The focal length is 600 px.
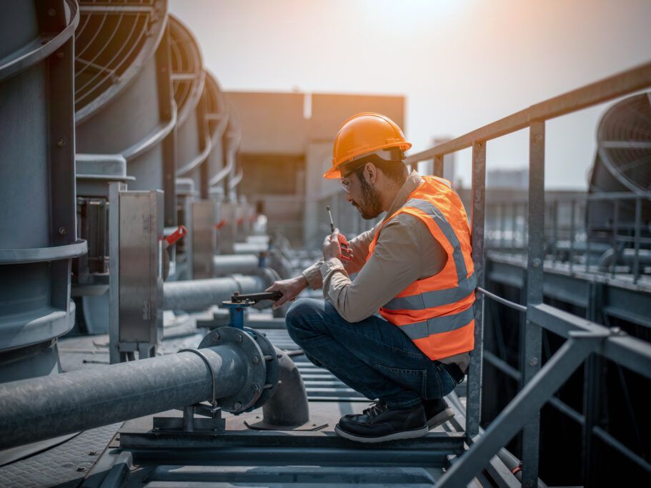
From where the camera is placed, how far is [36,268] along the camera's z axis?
2757 millimetres

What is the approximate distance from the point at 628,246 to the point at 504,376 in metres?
4.02

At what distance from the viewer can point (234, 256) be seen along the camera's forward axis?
7555 mm

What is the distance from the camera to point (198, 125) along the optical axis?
8524 millimetres

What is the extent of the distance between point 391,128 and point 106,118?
301 centimetres

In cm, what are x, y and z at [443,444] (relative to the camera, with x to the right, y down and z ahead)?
(51, 87, 257)

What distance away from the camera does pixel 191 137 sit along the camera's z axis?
326 inches

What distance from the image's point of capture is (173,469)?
93.3 inches

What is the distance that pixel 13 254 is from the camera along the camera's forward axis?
252 centimetres

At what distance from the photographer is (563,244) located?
16.9m

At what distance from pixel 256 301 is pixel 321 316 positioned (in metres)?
0.31

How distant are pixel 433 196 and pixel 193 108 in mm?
5854

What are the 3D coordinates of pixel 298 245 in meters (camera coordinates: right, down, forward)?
(-1.04, 0.05, 22.83)

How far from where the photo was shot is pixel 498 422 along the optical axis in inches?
56.9

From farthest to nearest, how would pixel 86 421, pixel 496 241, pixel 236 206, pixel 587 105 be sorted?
pixel 496 241 → pixel 236 206 → pixel 86 421 → pixel 587 105

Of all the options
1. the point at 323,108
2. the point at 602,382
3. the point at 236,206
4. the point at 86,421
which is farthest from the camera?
the point at 323,108

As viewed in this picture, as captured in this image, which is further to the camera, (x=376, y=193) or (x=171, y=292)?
(x=171, y=292)

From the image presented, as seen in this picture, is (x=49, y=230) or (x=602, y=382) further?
(x=602, y=382)

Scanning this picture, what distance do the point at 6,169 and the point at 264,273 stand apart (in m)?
4.42

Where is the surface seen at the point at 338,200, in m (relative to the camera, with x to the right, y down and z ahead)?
(0.19, -0.64, 8.69)

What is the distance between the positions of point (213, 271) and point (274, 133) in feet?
62.7

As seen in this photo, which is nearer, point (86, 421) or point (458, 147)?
point (86, 421)

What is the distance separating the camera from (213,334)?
2559mm
